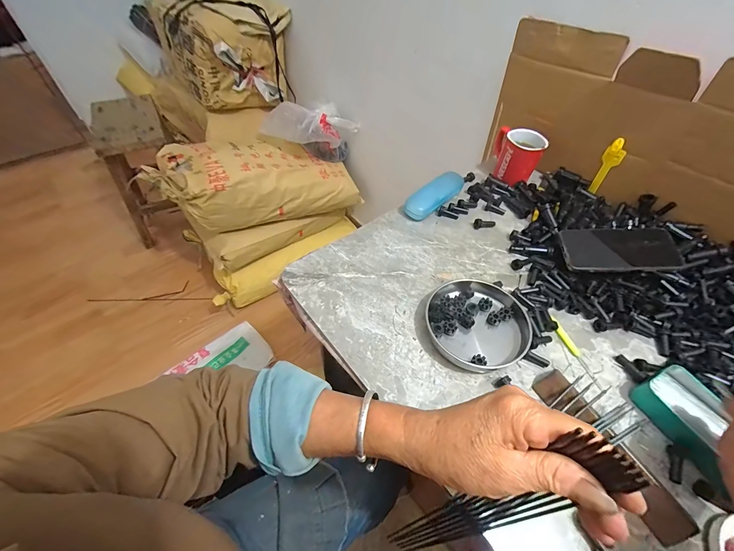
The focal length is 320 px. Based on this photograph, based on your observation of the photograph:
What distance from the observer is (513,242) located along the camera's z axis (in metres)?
0.580

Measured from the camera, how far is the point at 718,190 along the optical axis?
0.522 m

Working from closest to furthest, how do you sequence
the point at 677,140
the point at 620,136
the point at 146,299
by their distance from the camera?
the point at 677,140, the point at 620,136, the point at 146,299

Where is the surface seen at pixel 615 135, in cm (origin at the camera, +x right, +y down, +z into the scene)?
(45.5, -25.6, 59.0)

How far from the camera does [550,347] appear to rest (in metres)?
0.457

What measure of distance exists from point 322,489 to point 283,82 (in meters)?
1.477

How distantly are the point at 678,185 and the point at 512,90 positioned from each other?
36.0 centimetres

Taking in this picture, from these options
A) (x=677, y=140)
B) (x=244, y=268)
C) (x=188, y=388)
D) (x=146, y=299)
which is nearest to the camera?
(x=188, y=388)

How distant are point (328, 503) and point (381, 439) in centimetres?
35.9

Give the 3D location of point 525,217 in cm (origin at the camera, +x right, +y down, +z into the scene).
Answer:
(30.6, -11.1, 62.1)

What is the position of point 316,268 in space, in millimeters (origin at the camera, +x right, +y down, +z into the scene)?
(-82, -11, 525)

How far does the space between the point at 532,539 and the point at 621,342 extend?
29.5 centimetres

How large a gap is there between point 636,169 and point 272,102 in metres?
1.311

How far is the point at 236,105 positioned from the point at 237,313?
2.819ft

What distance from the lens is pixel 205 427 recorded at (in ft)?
0.829

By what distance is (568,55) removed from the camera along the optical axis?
0.594 meters

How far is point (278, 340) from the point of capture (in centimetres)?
136.8

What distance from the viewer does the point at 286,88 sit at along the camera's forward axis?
4.581 feet

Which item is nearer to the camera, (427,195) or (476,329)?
(476,329)

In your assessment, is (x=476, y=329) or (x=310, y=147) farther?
(x=310, y=147)

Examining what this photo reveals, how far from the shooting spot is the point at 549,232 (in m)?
0.574

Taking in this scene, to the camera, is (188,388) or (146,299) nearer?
(188,388)

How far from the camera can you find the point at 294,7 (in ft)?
4.025
